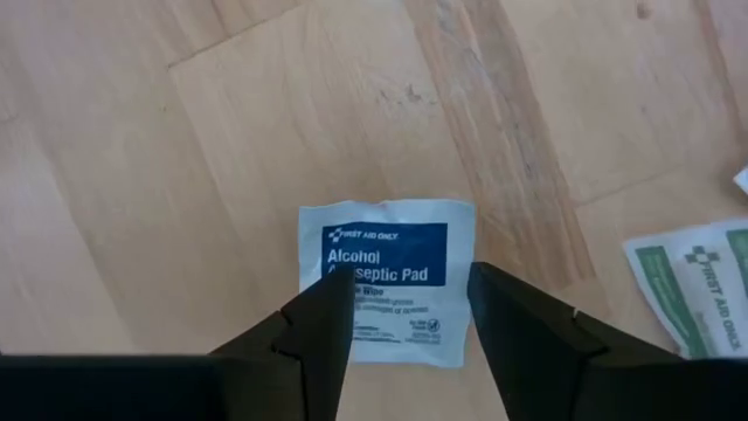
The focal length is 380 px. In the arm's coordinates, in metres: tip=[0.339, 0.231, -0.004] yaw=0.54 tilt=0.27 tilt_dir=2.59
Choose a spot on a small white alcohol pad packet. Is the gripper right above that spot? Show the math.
Small white alcohol pad packet: at (386, 281)
Going straight down, the gripper lands at: (412, 276)
Error right in the picture: about -0.007 m
Error up in the picture: about 0.000 m
Picture right, in the arm's axes = (cos(yaw), sin(yaw)) = (cos(0.54), sin(0.54)) = (0.858, 0.514)
Picture up, in the arm's axes = (-sin(yaw), cos(yaw)) = (-0.514, 0.858)
Move = error right * picture right + error up * picture up = -0.007 * (0.858, 0.514) + 0.000 * (-0.514, 0.858) = (-0.006, -0.004) m
Goal = tip + move = (0.339, 0.231) + (-0.006, -0.004) = (0.333, 0.227) m
Length of the move = sqrt((-0.006)^2 + (-0.004)^2) = 0.007 m
Lined up (within 0.02 m)? 0.007 < 0.02, so yes
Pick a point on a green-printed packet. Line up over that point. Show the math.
Green-printed packet: at (692, 284)
Going straight down, the gripper lands at: (412, 276)
Error right in the picture: about 0.073 m
Error up in the picture: about 0.002 m
Picture right, in the arm's axes = (cos(yaw), sin(yaw)) = (cos(0.54), sin(0.54)) = (0.858, 0.514)
Picture up, in the arm's axes = (-sin(yaw), cos(yaw)) = (-0.514, 0.858)
Move = error right * picture right + error up * picture up = 0.073 * (0.858, 0.514) + 0.002 * (-0.514, 0.858) = (0.062, 0.039) m
Goal = tip + move = (0.339, 0.231) + (0.062, 0.039) = (0.401, 0.270) m
Length of the move = sqrt(0.062^2 + 0.039^2) = 0.073 m
Lined up before moving (within 0.02 m)? 0.073 >= 0.02, so no
